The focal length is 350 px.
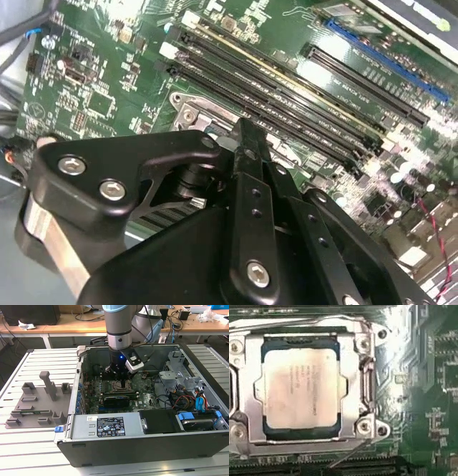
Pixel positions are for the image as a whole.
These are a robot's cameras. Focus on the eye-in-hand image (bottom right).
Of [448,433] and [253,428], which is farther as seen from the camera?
[448,433]

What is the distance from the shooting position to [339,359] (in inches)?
7.60

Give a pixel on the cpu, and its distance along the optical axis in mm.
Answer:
(300,390), 190 mm

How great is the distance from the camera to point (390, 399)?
0.694ft

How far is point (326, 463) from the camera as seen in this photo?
208 millimetres

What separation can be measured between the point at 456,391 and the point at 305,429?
9.3 cm

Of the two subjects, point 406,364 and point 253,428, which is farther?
point 406,364

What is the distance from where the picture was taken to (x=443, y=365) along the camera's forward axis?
0.706ft

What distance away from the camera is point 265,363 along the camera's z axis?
0.183m

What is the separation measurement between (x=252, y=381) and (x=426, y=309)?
108 millimetres

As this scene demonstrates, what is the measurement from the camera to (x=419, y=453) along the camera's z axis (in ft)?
0.728

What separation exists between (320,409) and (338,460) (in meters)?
0.035

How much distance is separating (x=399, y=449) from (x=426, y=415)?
2.6 cm

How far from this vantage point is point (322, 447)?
0.205m

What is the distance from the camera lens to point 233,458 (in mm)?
196

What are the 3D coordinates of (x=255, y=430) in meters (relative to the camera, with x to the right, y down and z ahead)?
(-0.048, 0.022, 0.190)

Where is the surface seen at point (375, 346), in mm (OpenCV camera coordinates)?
(18, -25, 202)
